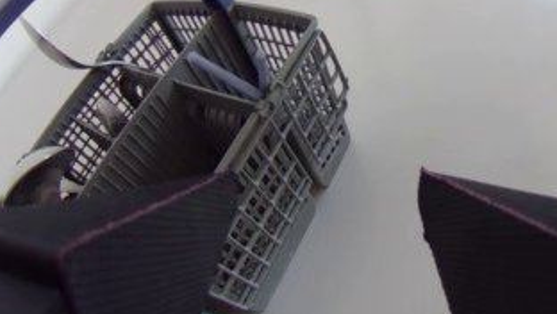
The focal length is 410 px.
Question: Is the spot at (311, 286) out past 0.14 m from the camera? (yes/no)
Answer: Yes.

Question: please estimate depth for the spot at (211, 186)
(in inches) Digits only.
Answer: 3.5

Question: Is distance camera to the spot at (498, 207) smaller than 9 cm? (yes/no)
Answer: Yes.

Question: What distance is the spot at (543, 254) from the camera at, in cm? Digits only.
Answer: 5.0

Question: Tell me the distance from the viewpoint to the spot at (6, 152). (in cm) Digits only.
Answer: 46.2

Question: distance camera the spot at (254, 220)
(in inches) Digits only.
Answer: 8.3

